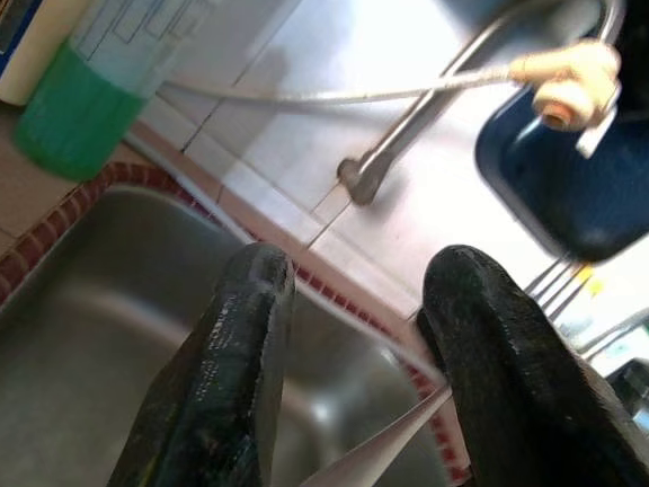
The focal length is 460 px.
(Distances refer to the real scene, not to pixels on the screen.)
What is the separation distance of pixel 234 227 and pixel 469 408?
41.1 cm

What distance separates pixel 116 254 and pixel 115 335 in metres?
0.09

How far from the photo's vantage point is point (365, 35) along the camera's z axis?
1.551 feet

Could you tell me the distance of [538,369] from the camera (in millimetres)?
61

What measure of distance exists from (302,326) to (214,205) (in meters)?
0.17

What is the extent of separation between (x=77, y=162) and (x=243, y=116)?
215 mm

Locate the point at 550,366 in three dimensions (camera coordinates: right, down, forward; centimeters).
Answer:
(3.1, 1.7, 6.2)

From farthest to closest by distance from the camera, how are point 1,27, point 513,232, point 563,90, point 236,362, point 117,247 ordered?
point 513,232, point 117,247, point 563,90, point 1,27, point 236,362

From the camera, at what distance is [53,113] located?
0.969 ft

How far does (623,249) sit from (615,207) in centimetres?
7.0

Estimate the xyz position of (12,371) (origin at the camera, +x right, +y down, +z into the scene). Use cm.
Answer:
(-24.4, 10.0, 35.2)

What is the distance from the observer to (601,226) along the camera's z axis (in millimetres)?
565

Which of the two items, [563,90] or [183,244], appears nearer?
[563,90]

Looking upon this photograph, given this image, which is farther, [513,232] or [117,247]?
[513,232]

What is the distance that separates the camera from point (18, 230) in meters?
0.26

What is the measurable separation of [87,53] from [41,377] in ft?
0.87

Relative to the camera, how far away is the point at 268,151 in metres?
0.52

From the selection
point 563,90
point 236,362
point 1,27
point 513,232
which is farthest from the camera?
point 513,232

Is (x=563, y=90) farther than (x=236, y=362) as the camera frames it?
Yes

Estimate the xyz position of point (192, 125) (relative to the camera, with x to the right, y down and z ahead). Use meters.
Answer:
(-0.146, -0.130, 0.494)

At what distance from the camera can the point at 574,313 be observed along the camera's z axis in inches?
23.25

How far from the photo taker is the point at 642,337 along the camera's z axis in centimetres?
66.3

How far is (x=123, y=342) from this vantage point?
462 millimetres
